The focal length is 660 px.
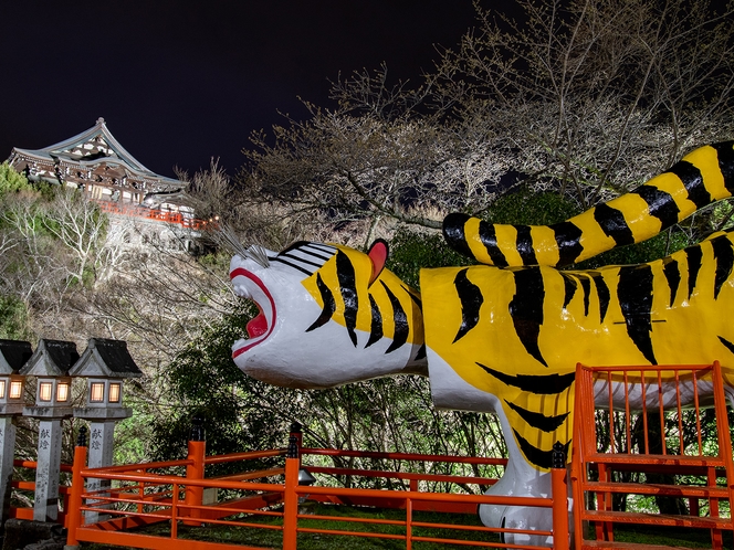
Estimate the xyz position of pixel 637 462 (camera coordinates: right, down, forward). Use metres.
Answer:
(1.47, 1.02, 3.69)

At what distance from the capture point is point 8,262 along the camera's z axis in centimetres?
2011

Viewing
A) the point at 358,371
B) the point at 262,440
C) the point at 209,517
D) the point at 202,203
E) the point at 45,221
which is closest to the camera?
the point at 358,371

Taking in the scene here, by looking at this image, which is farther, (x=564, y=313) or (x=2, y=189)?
(x=2, y=189)

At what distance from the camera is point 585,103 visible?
30.8 feet

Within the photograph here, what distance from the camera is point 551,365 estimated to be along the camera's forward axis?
4.19 meters

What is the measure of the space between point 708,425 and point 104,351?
673 centimetres

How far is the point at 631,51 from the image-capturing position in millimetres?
8826

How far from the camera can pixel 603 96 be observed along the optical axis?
32.3 feet

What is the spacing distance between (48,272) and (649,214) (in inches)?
754

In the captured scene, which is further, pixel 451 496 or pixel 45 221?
pixel 45 221

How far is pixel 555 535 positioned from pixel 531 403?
2.96 feet

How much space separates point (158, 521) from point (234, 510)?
1091mm

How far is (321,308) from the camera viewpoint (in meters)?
4.46

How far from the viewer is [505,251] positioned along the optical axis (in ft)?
14.7

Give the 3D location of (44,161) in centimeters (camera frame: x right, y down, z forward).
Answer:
(-1323, -465, 2659)

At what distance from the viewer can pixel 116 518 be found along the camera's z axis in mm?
5279

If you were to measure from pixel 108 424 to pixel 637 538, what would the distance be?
460 cm

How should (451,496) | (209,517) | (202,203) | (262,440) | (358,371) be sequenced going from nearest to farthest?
1. (451,496)
2. (358,371)
3. (209,517)
4. (262,440)
5. (202,203)

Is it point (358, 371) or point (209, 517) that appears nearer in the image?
point (358, 371)

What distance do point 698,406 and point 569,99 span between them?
6.83 meters

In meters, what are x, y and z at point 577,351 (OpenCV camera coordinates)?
(1.31, 0.48, 4.18)

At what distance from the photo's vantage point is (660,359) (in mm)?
4079
